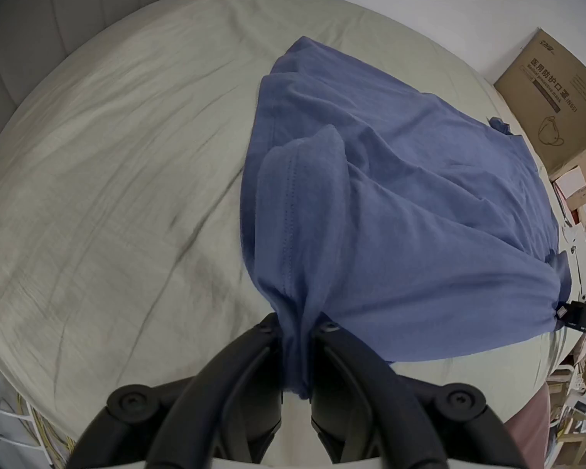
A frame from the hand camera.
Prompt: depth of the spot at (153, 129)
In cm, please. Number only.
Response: 14.8

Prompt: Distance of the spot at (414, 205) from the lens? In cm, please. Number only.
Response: 16.6

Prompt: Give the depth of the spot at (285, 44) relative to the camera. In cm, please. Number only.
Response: 23.2

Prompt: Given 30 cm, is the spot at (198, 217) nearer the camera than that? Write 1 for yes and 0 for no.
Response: 1

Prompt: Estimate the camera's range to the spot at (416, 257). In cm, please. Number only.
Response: 15.3

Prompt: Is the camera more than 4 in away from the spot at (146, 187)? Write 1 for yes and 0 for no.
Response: 1

